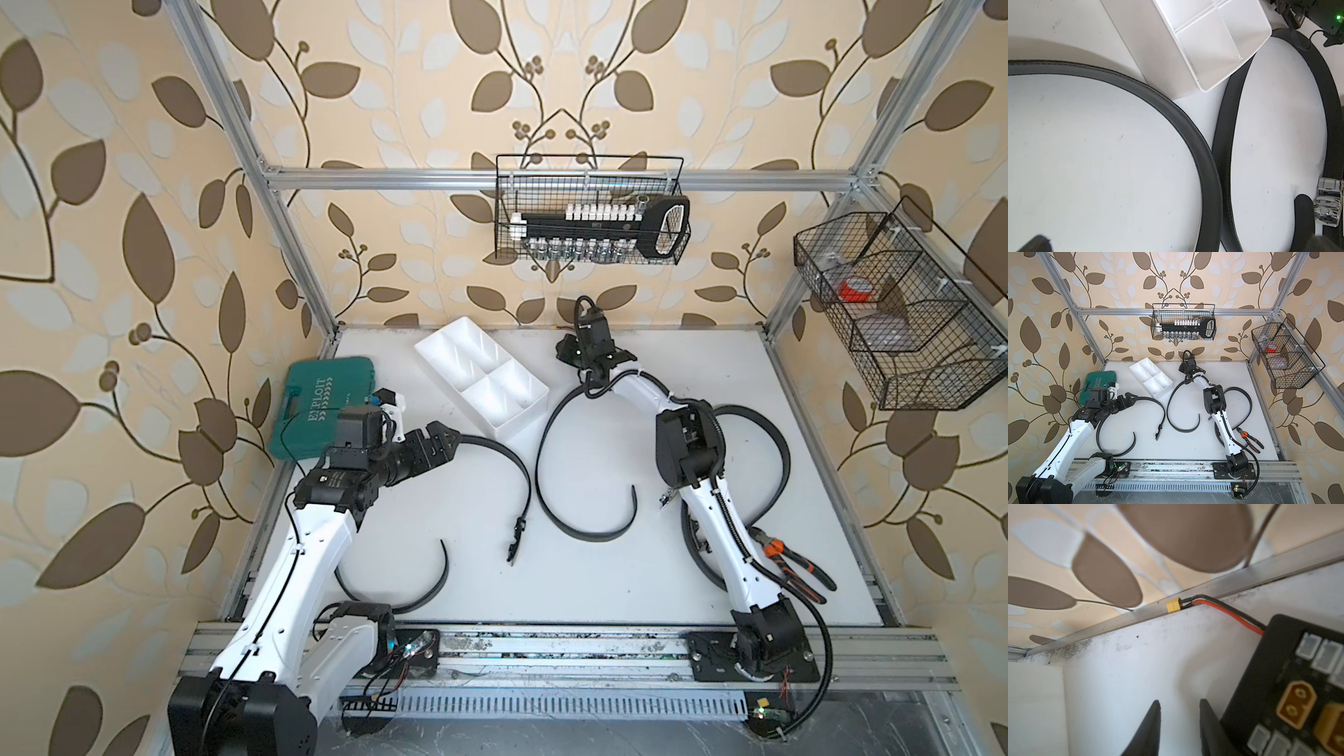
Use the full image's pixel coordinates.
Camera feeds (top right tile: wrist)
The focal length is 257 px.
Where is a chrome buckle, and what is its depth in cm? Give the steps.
Position in the image: (1328, 201)
Opposite edges: (1326, 225), (1330, 178)
Apparent size = √((1330 - 1326)² + (225 - 178)²) = 47 px
Physical size ≈ 8.0 cm
Distance = focal length · physical size / apparent size = 257 · 8.0 / 47 = 43.7 cm
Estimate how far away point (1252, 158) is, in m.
0.389
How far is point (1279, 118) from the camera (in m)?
0.446
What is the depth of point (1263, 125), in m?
0.415
